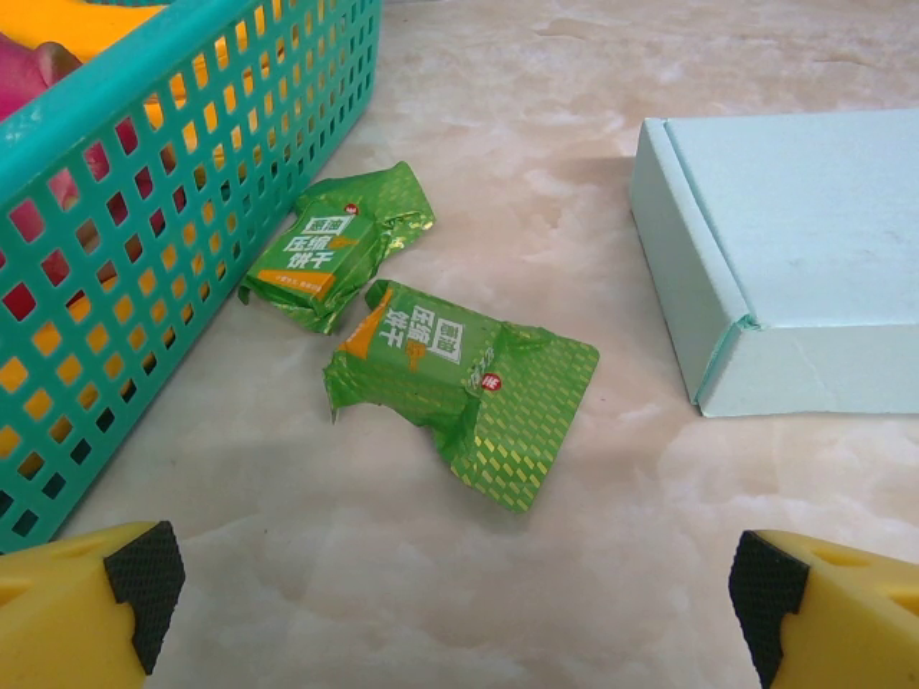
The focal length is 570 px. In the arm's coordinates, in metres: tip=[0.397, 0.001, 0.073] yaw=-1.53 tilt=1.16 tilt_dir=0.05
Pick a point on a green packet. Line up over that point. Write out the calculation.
Green packet: at (496, 386)
Where the gripper would land: (457, 644)
Error right in the image ≈ 0.012 m
Error up in the image ≈ 0.070 m
Image right, in the arm's axes = (cos(yaw), sin(yaw)) = (cos(-1.53), sin(-1.53)) = (0.041, -0.999)
Image up, in the arm's axes = (-sin(yaw), cos(yaw)) = (0.999, 0.041)
Move = error right · image right + error up · image up = 0.012 · (0.041, -0.999) + 0.070 · (0.999, 0.041) = (0.070, -0.009) m
Target = tip + move = (0.397, 0.001) + (0.070, -0.009) = (0.467, -0.008) m
Length of the move = √(0.070² + (-0.009)²) = 0.071 m
Already lined up (within 0.02 m)? 0.071 ≥ 0.02, so no
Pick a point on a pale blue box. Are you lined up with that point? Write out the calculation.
Pale blue box: at (777, 221)
Where the gripper would land: (457, 644)
Error right in the image ≈ 0.096 m
Error up in the image ≈ 0.105 m
Image right, in the arm's axes = (cos(yaw), sin(yaw)) = (cos(-1.53), sin(-1.53)) = (0.041, -0.999)
Image up, in the arm's axes = (-sin(yaw), cos(yaw)) = (0.999, 0.041)
Move = error right · image right + error up · image up = 0.096 · (0.041, -0.999) + 0.105 · (0.999, 0.041) = (0.109, -0.092) m
Target = tip + move = (0.397, 0.001) + (0.109, -0.092) = (0.506, -0.091) m
Length of the move = √(0.109² + (-0.092)²) = 0.143 m
Lined up (within 0.02 m)? 0.143 ≥ 0.02, so no
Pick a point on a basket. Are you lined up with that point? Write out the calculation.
Basket: at (237, 94)
Where the gripper would land: (457, 644)
Error right in the image ≈ -0.066 m
Error up in the image ≈ 0.133 m
Image right, in the arm's axes = (cos(yaw), sin(yaw)) = (cos(-1.53), sin(-1.53)) = (0.041, -0.999)
Image up, in the arm's axes = (-sin(yaw), cos(yaw)) = (0.999, 0.041)
Move = error right · image right + error up · image up = -0.066 · (0.041, -0.999) + 0.133 · (0.999, 0.041) = (0.130, 0.071) m
Target = tip + move = (0.397, 0.001) + (0.130, 0.071) = (0.527, 0.072) m
Length of the move = √(0.130² + 0.071²) = 0.148 m
Lined up (within 0.02 m)? 0.148 ≥ 0.02, so no
